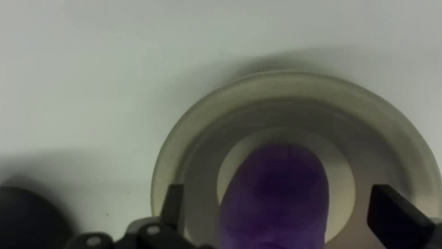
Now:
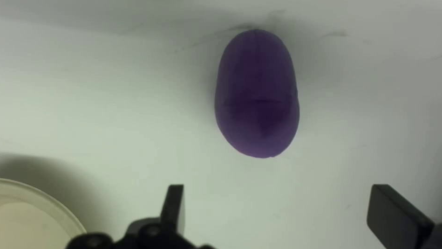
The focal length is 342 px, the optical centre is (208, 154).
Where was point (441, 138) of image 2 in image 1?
out of view
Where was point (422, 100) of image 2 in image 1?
out of view
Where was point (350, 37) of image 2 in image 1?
out of view
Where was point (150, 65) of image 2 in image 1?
out of view
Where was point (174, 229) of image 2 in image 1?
on the gripper
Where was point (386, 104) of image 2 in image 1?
out of view
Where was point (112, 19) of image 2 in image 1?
out of view
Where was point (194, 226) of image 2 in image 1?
out of view
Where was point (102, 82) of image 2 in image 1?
out of view
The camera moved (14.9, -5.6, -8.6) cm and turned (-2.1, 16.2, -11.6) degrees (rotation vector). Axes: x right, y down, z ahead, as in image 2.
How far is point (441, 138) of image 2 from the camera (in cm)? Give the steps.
Match in image 1: out of view, so can't triangulate
Depth ≈ 28.1 cm
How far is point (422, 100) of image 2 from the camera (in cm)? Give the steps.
Match in image 1: out of view, so can't triangulate
Depth ≈ 27.2 cm
